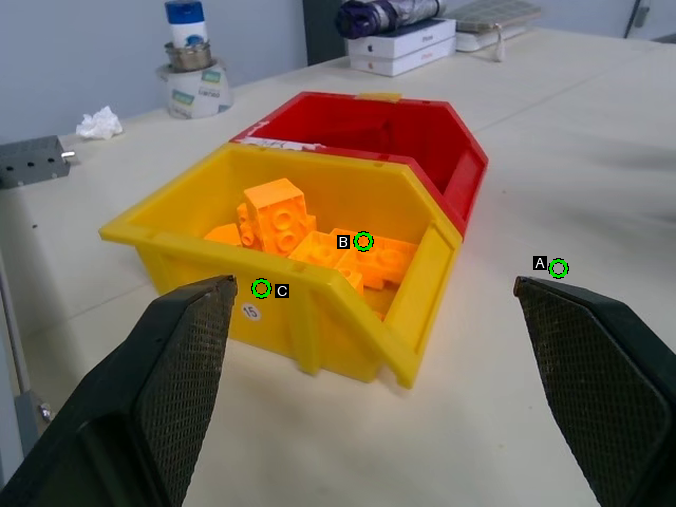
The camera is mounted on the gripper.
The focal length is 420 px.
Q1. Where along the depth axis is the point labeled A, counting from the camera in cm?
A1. Its depth is about 27.8 cm.

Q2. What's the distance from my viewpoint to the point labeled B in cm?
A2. Roughly 27.2 cm.

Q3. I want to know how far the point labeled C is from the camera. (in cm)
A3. It's 19.7 cm away.

